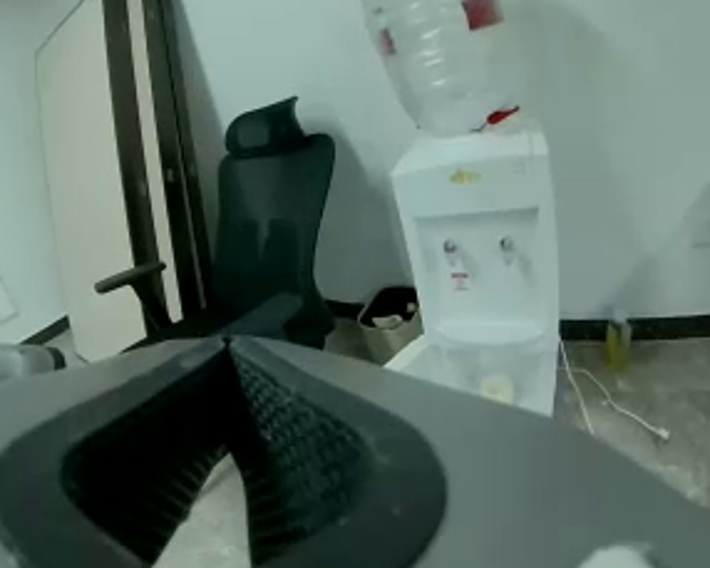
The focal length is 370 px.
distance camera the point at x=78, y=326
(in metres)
The camera is 1.677 metres from the point at x=78, y=326.
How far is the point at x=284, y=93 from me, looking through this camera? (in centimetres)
I'd estimate 119.1 centimetres.
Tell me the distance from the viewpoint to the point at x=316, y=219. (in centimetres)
102.1 centimetres.
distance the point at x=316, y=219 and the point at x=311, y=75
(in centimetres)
52.0 centimetres or so.
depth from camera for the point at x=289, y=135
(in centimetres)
105.9 centimetres.
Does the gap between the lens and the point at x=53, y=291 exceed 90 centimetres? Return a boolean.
true
